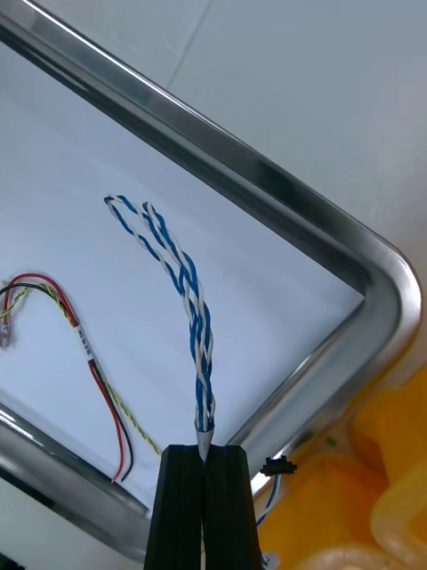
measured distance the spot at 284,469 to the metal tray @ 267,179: 15.2 centimeters
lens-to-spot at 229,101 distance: 17.0 centimeters
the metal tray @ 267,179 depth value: 14.8 centimeters
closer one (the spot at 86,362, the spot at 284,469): the spot at 284,469
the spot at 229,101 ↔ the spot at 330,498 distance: 21.6 centimeters
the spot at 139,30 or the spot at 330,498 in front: the spot at 139,30
